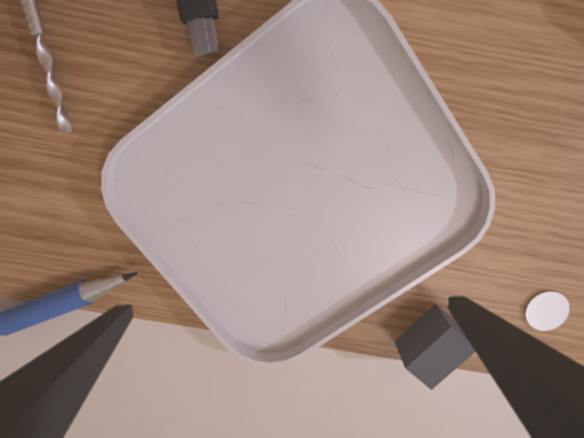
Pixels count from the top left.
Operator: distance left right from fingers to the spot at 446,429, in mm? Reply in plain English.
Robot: The lateral offset of the spot at 446,429 from the gripper fingertips is 100mm to the right.
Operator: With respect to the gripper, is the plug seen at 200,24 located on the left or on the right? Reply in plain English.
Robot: To line up with the plug seen at 200,24, the gripper must shift left.
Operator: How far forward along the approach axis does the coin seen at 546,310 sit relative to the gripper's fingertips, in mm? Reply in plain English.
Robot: The remaining forward travel before the fingers are even with the coin seen at 546,310 is 98mm.
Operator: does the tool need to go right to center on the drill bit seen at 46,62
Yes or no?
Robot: No.
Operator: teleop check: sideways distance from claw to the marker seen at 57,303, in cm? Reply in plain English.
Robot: Relative to the jaws, the side-to-side position of the marker seen at 57,303 is 12.6cm to the left.
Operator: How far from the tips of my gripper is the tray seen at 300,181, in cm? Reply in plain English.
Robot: Distance from the claw tips to the tray seen at 300,181 is estimated at 10.1cm.
